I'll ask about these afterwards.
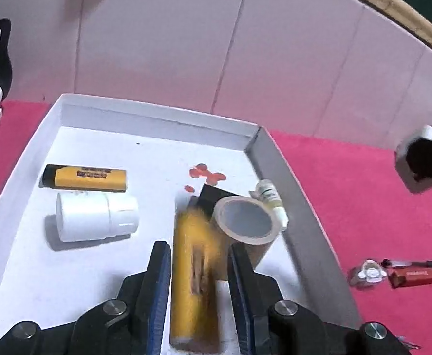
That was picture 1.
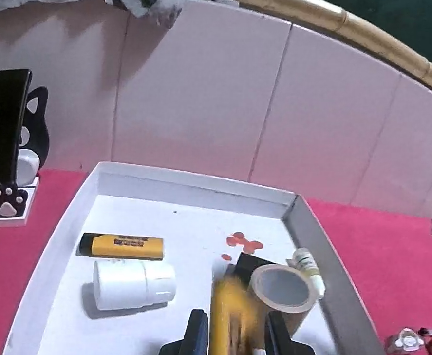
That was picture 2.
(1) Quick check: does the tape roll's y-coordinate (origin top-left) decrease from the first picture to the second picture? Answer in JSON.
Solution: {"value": "no"}
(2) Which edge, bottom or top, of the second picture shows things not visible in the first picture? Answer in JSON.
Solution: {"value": "top"}
